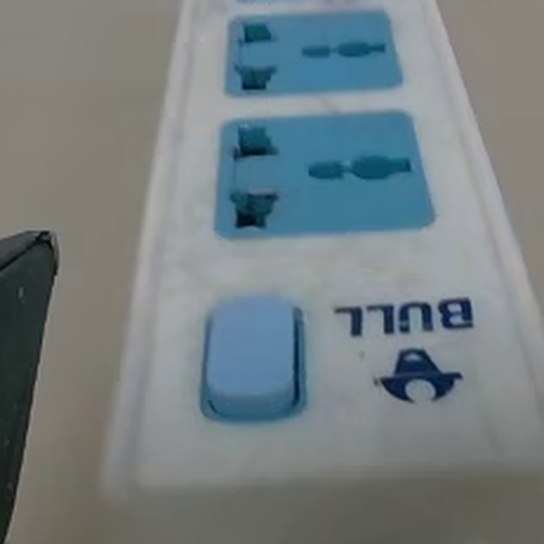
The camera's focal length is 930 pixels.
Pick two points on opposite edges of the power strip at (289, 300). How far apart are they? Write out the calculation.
Real span ~ 5.7 cm
Edge pixels: (125, 356), (509, 227)
Span in pixels = sqrt((509 - 125)**2 + (356 - 227)**2) = 405 px
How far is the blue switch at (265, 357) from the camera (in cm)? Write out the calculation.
Real span ~ 1.1 cm
Edge pixels: (206, 357), (300, 357)
Span in pixels = 300 - 206 = 94 px
Distance = focal length * real span / span in pixels = 930 * 1.1 / 94 = 10.9 cm
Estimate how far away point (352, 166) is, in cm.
14.5
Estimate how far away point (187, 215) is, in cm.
13.7
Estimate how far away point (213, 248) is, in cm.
13.0
